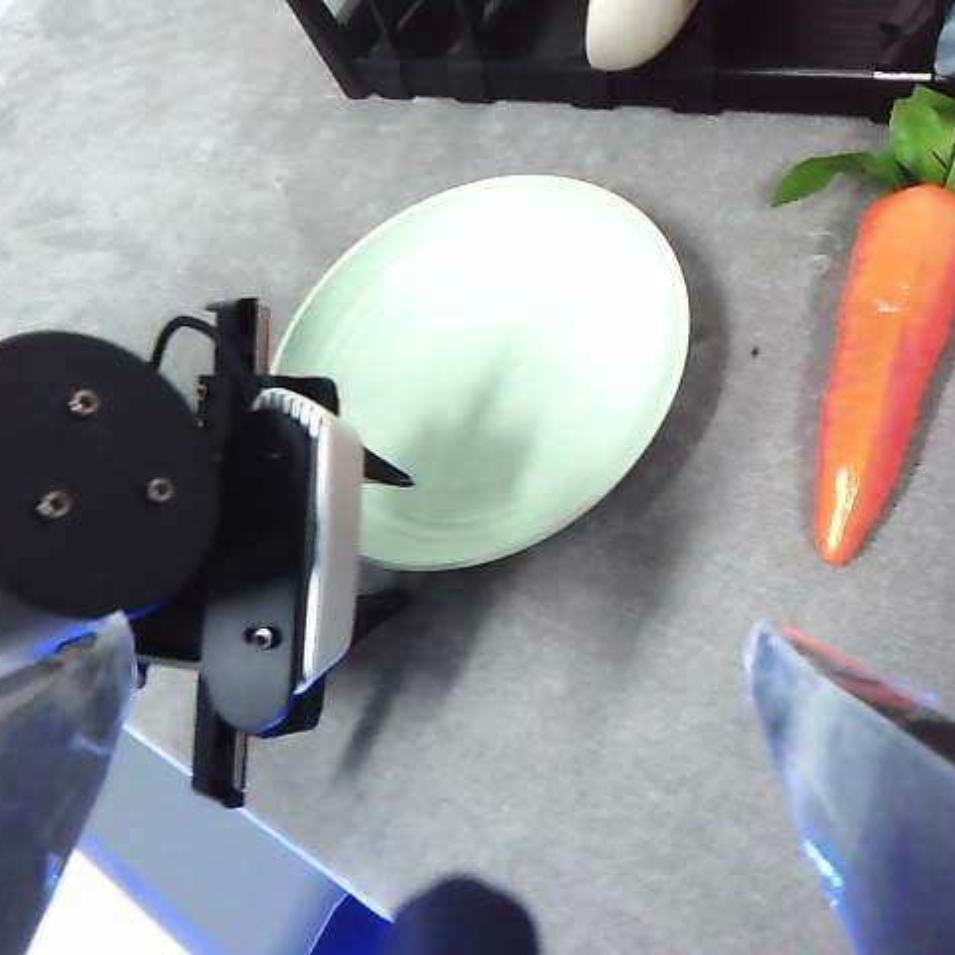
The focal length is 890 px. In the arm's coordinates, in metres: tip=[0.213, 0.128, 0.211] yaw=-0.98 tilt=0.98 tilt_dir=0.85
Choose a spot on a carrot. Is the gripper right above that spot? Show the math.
Carrot: at (880, 359)
Where the gripper would land: (662, 865)
Offset right in the image ≈ 0.100 m
Offset up in the image ≈ 0.151 m
Image right, in the arm's axes = (cos(yaw), sin(yaw)) = (cos(-0.98), sin(-0.98)) = (0.557, -0.830)
Image up, in the arm's axes = (-sin(yaw), cos(yaw)) = (0.830, 0.557)
Move = offset right × image right + offset up × image up = 0.100 × (0.557, -0.830) + 0.151 × (0.830, 0.557) = (0.181, 0.001) m
Target = tip + move = (0.213, 0.128) + (0.181, 0.001) = (0.394, 0.129) m
Length of the move = √(0.181² + 0.001²) = 0.181 m
Lined up (within 0.02 m)? 0.181 ≥ 0.02, so no
